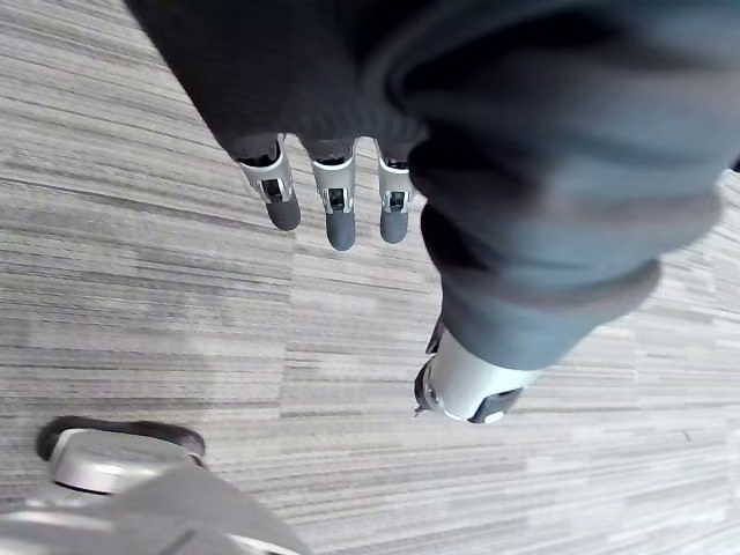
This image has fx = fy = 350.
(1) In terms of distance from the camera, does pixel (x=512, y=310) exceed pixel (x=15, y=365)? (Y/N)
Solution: N
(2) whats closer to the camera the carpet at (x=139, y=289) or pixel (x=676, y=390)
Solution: The carpet at (x=139, y=289)
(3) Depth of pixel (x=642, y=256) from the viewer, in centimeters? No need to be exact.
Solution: ~6 centimeters
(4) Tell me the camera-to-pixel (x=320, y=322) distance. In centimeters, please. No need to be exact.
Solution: ~58 centimeters
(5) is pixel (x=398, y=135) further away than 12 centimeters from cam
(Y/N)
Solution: N
